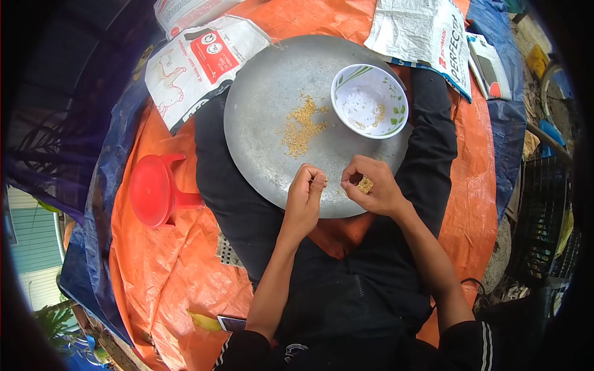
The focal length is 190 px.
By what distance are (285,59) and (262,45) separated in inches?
3.08

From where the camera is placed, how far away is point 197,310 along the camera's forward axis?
530 mm

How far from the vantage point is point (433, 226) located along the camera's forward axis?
320 mm

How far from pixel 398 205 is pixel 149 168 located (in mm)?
604

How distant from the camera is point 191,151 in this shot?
1.792 feet

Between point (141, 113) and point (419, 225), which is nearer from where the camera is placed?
point (419, 225)

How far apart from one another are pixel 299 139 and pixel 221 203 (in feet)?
0.775

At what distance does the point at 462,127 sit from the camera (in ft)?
1.260

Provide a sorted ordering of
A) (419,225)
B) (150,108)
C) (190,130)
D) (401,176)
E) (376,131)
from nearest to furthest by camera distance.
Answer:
(419,225), (401,176), (376,131), (190,130), (150,108)

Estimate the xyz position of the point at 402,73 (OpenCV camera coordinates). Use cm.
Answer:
(31.4, -32.6, 42.0)

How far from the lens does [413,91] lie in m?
0.405

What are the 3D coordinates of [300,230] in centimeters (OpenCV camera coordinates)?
(0.9, 7.4, 30.2)

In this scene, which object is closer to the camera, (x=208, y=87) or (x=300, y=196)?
(x=300, y=196)

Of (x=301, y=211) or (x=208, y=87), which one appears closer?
(x=301, y=211)

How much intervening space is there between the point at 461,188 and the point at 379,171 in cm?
37.4

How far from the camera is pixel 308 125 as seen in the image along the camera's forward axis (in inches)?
18.07

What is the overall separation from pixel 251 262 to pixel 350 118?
41.7 cm

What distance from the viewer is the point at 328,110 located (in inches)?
18.13

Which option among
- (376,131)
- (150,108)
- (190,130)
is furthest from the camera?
(150,108)

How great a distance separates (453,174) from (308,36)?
0.577 meters

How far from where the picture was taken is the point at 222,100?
45.6cm

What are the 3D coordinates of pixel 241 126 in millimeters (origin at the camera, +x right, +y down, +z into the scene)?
(-132, -143, 438)

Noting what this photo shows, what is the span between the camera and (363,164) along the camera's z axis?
0.285 m
